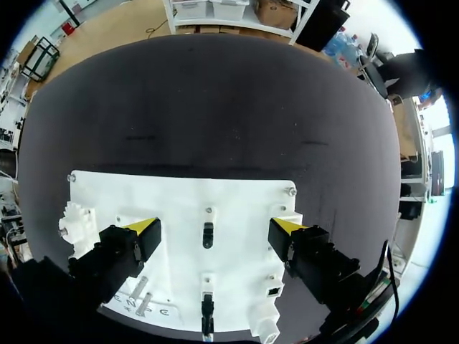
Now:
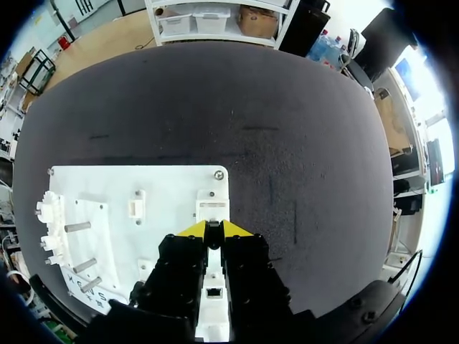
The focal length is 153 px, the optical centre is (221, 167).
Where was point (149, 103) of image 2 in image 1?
[208, 104]
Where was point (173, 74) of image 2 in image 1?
[230, 72]
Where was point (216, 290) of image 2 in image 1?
[276, 289]
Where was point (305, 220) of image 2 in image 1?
[339, 224]
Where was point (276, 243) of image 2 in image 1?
hidden
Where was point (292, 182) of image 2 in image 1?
[335, 193]
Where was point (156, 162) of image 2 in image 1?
[225, 174]
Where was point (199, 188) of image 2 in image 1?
[272, 203]
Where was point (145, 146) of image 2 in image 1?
[210, 156]
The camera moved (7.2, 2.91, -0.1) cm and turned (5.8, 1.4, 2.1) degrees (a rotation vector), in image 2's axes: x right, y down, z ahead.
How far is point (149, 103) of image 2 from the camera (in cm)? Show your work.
Same point in image 1: (208, 104)
Lens distortion: too large to triangulate
Depth by eye ≈ 16.9 cm
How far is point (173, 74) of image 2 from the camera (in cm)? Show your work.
Same point in image 1: (230, 72)
Lens distortion: too large to triangulate
Depth by eye ≈ 17.9 cm
